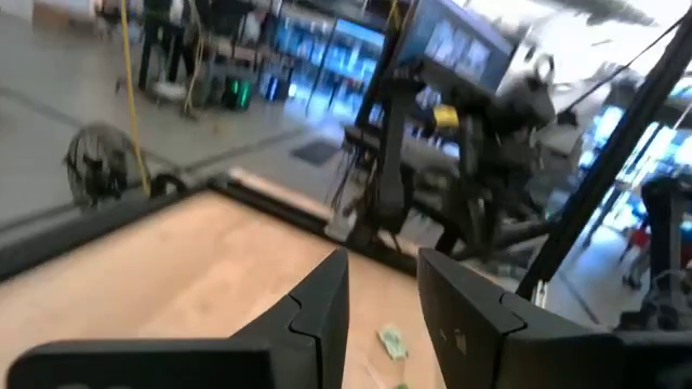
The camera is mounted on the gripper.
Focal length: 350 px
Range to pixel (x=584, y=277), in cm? 360.1 cm.
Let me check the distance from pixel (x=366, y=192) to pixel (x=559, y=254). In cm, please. 40.4 cm.
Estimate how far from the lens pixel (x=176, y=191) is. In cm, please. 70.1 cm.
